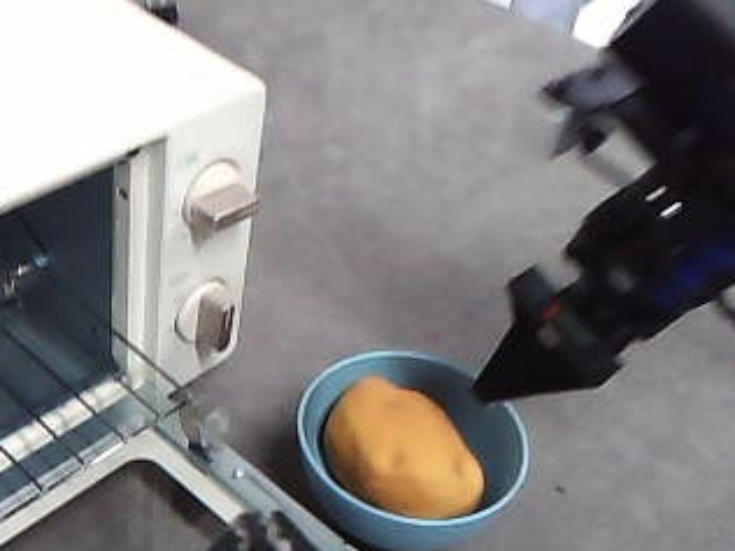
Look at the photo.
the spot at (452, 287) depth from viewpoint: 73.9 cm
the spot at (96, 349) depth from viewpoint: 54.7 cm
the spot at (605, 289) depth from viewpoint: 50.3 cm
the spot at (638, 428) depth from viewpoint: 65.8 cm
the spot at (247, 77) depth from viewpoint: 49.6 cm
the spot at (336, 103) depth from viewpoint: 91.0 cm
